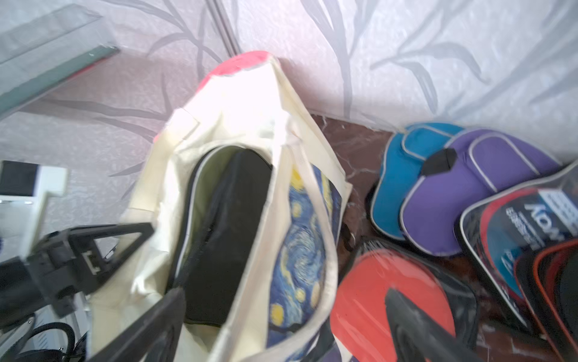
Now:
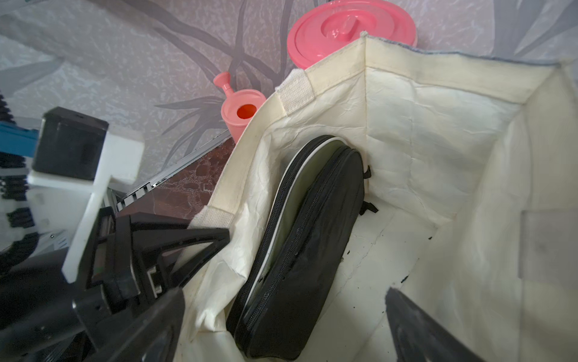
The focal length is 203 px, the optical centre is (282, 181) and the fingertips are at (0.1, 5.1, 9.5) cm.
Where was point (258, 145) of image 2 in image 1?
[166, 164]
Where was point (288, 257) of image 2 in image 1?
[202, 234]
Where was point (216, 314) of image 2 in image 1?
[144, 279]
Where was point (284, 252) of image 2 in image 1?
[200, 231]
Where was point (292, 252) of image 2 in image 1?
[205, 229]
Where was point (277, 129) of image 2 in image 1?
[181, 151]
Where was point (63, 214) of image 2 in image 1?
[16, 222]
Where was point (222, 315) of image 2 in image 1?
[153, 282]
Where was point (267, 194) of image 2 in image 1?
[179, 193]
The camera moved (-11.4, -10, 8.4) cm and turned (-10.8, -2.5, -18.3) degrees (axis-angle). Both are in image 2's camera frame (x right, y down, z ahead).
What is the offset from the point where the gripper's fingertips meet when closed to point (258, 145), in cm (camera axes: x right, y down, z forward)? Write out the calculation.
Same point in image 1: (166, 164)
Lens distortion: small
Without the rotation = (166, 164) rotated by (10.8, 2.5, 18.3) degrees = (189, 90)
Disparity in x = 189 - 258 = -69 px
Pixels from centre = 189 - 282 = -93 px
Depth = (focal length * move right - pixels from centre * move ahead) / disparity = (203 * (-11.4) - (-93) * 8.4) / (-69) = (-2314.2 - (-781.2)) / (-69) = -1533 / (-69) = 22.2 cm
Right of the camera: about -2.7 cm
Down from the camera: about -3.7 cm
Offset = (right, down, depth) - fingertips = (-2.7, -3.7, 22.2) - (0.1, 5.1, 9.5) = (-2.8, -8.8, 12.7) cm
Between the fingers? no
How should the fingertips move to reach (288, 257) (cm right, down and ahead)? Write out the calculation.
Same point in image 1: (202, 234)
Lens distortion: small
Without the rotation = (202, 234) rotated by (10.8, 2.5, 18.3) degrees = (207, 170)
Disparity in y = 170 - 257 = -87 px
Pixels from centre = 170 - 181 = -11 px
Depth = (focal length * move down - pixels from centre * move ahead) / disparity = (203 * (-10) - (-11) * 8.4) / (-87) = (-2030 - (-92.4)) / (-87) = -1937.6 / (-87) = 22.3 cm
Right of the camera: about 0.6 cm
Down from the camera: about 7.8 cm
Offset = (right, down, depth) - fingertips = (0.6, 7.8, 22.3) - (0.1, 5.1, 9.5) = (0.5, 2.7, 12.8) cm
Between the fingers? no
